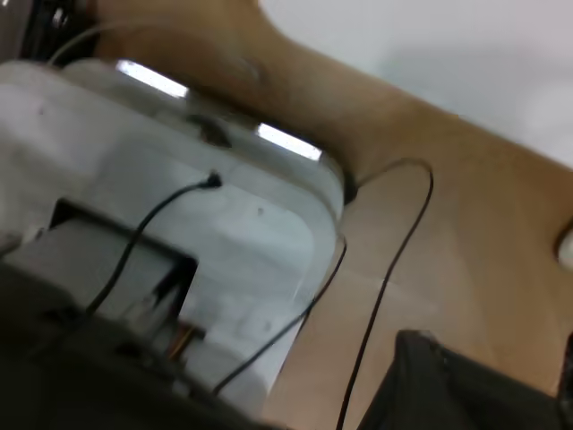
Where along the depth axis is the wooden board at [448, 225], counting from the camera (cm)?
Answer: ~111.0 centimetres
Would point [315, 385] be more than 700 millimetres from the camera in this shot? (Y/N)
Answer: Y
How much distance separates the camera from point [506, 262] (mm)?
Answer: ~1114 millimetres
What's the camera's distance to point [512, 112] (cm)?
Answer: ~35.6 centimetres
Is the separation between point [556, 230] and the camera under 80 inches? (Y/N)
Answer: Y
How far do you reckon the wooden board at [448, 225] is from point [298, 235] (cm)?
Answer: ~47.3 centimetres
